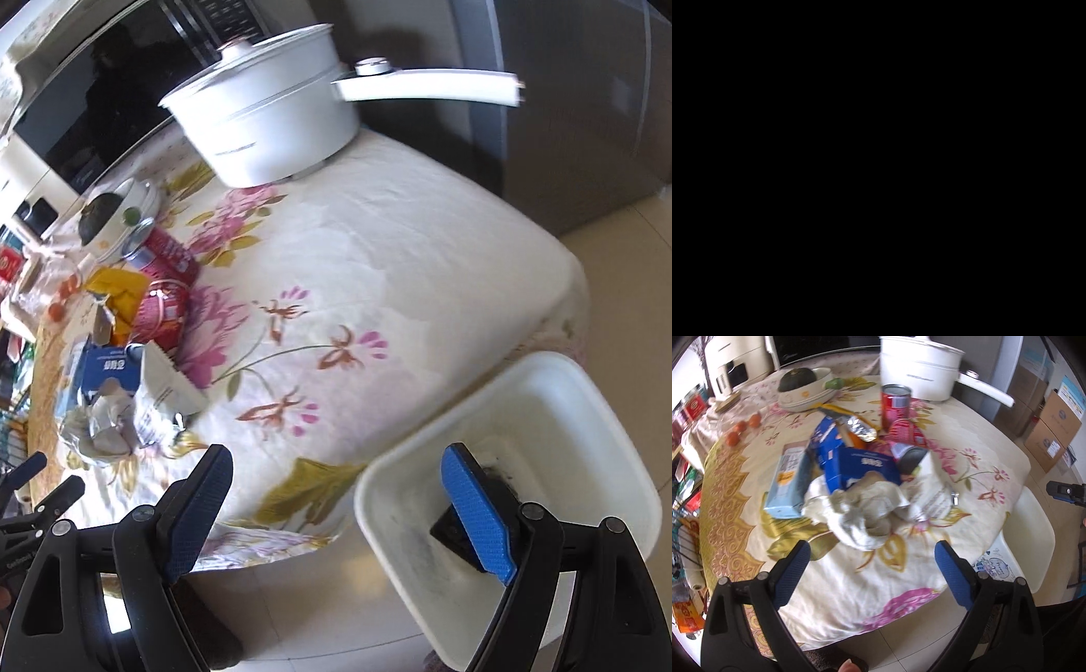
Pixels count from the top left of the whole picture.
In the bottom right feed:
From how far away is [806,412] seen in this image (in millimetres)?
326

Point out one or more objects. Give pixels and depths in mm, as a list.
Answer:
- light blue box (785, 488): 178 mm
- foil wrapper (858, 426): 211 mm
- dark squash (797, 379): 260 mm
- blue carton (863, 468): 190 mm

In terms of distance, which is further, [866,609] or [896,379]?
[896,379]

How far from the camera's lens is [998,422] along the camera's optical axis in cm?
41.2

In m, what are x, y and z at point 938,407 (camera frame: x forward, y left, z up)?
(0.340, -0.172, 0.240)

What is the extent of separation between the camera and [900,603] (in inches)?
6.06

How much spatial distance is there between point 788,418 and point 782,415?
34mm

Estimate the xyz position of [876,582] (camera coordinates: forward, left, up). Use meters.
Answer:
(0.160, -0.005, -0.094)

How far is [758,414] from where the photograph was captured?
0.970 feet

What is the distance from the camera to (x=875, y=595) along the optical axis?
0.503ft

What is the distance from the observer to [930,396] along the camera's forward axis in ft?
1.065

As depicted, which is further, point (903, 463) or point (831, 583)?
point (903, 463)

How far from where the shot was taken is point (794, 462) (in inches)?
7.88

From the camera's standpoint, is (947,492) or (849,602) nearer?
(849,602)

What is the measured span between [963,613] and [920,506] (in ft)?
1.569

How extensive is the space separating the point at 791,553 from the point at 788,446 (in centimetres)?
19.3

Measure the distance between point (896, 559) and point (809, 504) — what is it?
0.113 metres

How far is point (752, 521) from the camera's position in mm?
192
